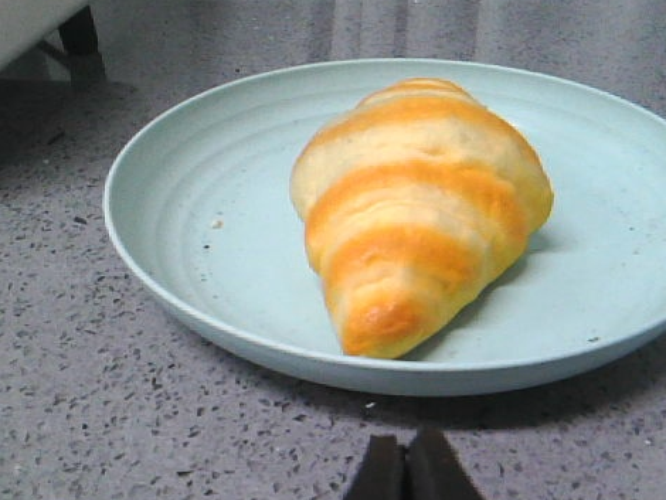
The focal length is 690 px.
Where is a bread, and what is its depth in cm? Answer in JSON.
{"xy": [413, 207], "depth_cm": 19.4}
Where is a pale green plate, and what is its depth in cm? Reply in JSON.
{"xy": [166, 214], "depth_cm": 24.1}
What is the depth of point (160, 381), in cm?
18.9
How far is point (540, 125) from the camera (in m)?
0.299
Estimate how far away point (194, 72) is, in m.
0.370
